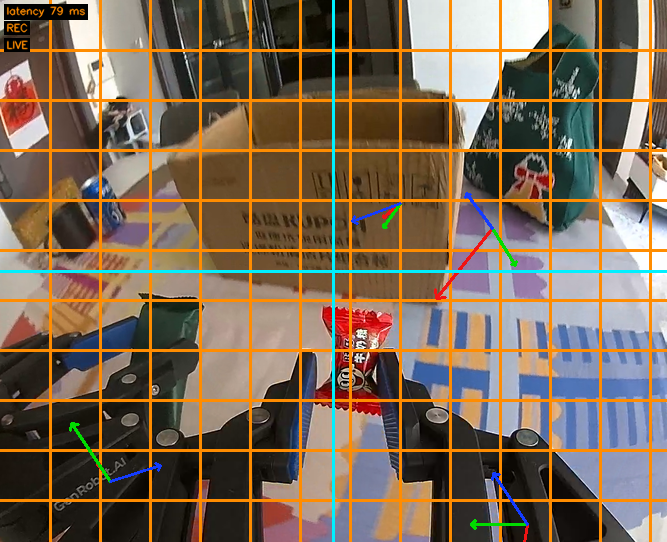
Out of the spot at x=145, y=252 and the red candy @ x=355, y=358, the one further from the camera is the spot at x=145, y=252.
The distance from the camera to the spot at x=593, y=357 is 18.7 centimetres.
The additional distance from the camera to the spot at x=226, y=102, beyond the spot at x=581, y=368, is 63.8 centimetres.
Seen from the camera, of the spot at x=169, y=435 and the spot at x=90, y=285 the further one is the spot at x=90, y=285.
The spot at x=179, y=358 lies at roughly 13.1 centimetres from the camera.
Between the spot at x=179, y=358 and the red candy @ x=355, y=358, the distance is 8.7 centimetres.
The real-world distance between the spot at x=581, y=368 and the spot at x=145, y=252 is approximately 55.0 centimetres.
